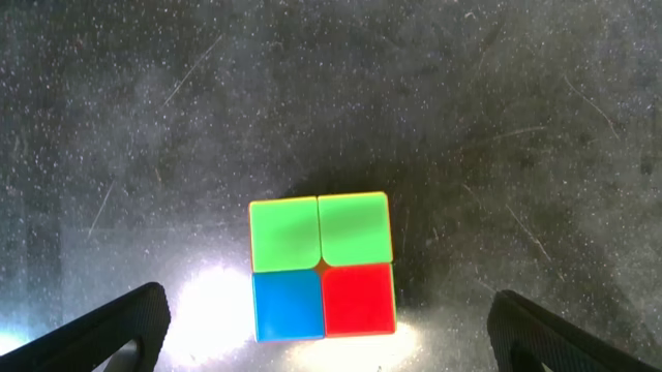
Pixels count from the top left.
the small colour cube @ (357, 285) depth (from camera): 12.0 centimeters.
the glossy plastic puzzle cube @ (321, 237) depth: 12.1 centimeters.
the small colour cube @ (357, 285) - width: 2.5 centimeters.
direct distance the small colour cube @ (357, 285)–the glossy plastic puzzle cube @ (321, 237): 2.1 centimeters.
